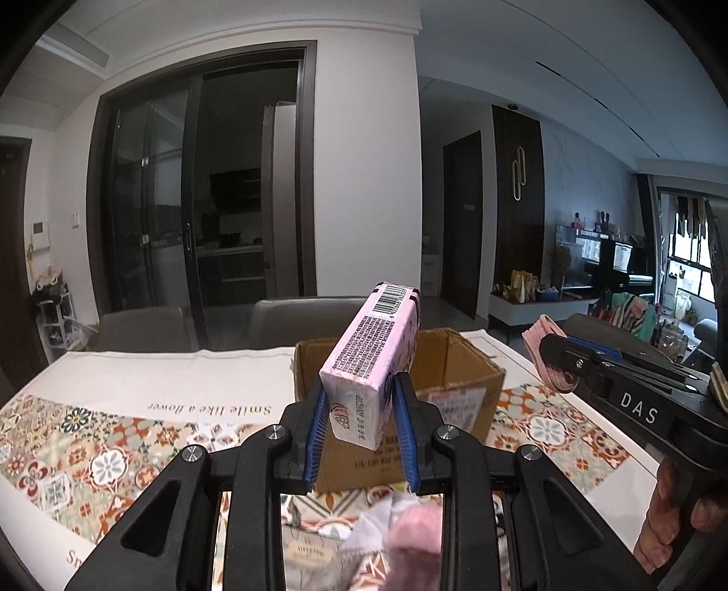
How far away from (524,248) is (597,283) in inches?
55.91

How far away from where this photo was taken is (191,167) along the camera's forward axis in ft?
4.020

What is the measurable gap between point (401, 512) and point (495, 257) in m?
2.591

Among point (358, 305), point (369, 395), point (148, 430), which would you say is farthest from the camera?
point (358, 305)

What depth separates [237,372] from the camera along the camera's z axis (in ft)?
1.874

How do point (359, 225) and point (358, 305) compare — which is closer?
point (358, 305)

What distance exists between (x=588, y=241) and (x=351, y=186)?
298.3 cm

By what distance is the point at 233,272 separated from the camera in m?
3.159

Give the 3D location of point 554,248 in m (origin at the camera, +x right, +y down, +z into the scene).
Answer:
(2.030, -0.635, 2.378)

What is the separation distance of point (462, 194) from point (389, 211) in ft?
6.537

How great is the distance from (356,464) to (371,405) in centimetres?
22.3

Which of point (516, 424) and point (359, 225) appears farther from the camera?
point (359, 225)

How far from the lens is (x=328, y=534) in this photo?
23.2cm

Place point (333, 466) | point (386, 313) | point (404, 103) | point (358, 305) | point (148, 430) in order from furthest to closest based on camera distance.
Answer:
point (404, 103) > point (358, 305) > point (148, 430) > point (333, 466) > point (386, 313)

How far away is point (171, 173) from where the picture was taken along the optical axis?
1225 mm

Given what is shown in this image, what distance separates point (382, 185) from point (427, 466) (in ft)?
4.839

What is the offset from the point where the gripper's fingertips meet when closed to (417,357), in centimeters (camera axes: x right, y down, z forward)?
(8.6, 3.8, 28.1)

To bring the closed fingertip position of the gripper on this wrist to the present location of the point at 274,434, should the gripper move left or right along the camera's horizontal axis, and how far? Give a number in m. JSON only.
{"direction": "left", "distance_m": 0.025}

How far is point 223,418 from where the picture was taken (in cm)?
42.1

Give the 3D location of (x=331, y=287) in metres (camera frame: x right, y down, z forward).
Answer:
(-0.157, -0.114, 1.490)

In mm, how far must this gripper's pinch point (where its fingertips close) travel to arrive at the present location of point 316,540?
228

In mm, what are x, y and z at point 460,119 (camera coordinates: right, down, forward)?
(1134, -2164, 2511)

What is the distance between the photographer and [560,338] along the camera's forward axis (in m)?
0.141

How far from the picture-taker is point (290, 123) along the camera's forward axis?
131.7 centimetres

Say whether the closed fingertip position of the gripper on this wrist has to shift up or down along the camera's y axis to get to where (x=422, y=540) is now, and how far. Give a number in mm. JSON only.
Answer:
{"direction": "down", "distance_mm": 163}

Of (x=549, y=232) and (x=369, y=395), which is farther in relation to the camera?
(x=549, y=232)

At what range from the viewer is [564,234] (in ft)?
7.837
